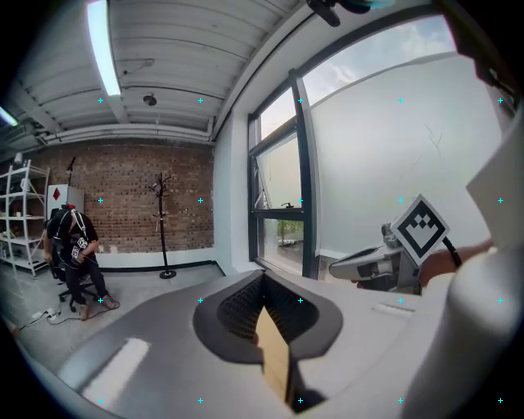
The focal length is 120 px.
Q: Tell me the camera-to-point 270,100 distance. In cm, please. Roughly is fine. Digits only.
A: 133
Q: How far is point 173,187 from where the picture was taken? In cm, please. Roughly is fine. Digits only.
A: 201
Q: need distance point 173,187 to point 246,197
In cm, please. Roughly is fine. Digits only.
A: 153
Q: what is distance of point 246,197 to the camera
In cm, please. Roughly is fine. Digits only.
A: 163
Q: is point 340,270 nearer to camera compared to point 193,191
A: Yes
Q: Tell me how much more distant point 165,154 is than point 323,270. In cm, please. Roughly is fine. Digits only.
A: 101
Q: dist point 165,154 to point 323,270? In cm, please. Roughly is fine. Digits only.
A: 299
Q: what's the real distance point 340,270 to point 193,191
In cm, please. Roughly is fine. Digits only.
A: 256
